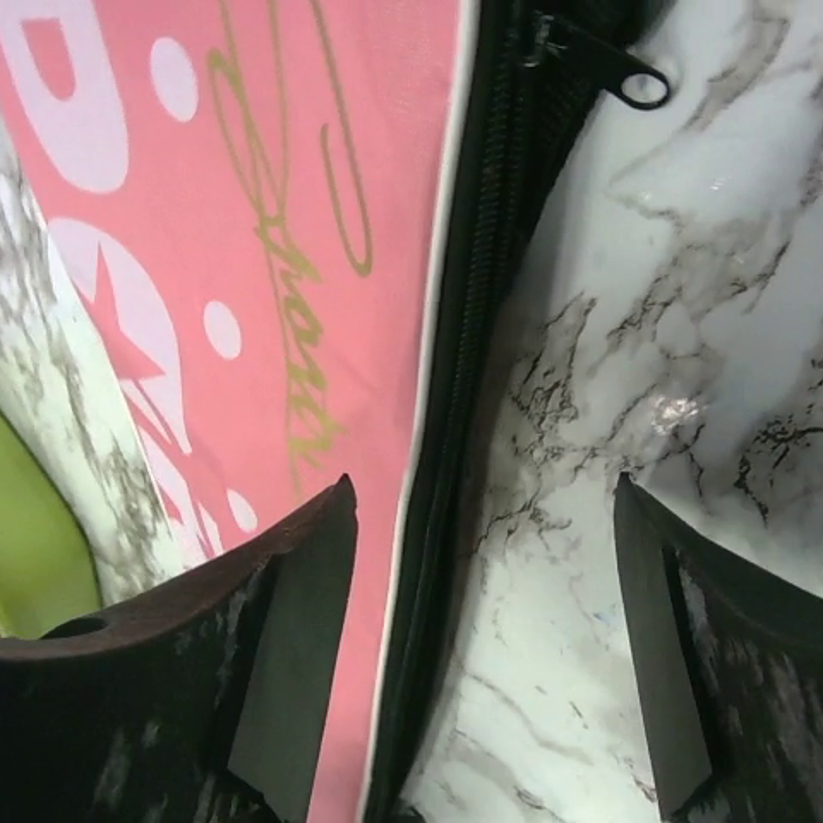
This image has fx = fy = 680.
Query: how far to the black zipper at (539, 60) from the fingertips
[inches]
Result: Measured at the fingertips, my distance to the black zipper at (539, 60) is 3.5 inches.
